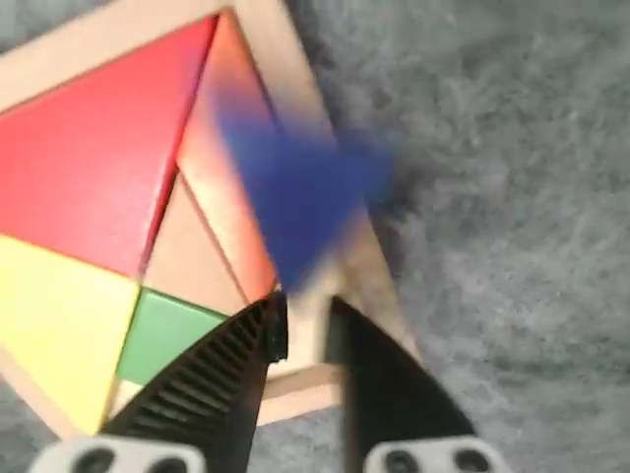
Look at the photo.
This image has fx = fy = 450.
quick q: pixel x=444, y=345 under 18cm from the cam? Yep
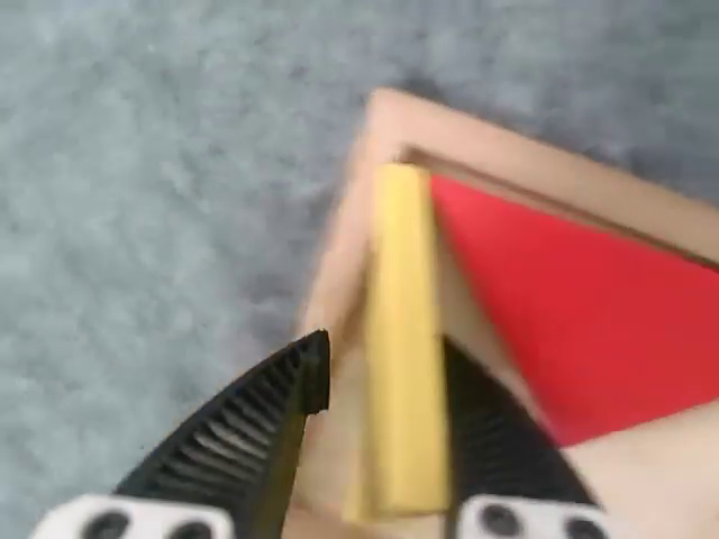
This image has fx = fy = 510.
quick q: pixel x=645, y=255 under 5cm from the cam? Nope
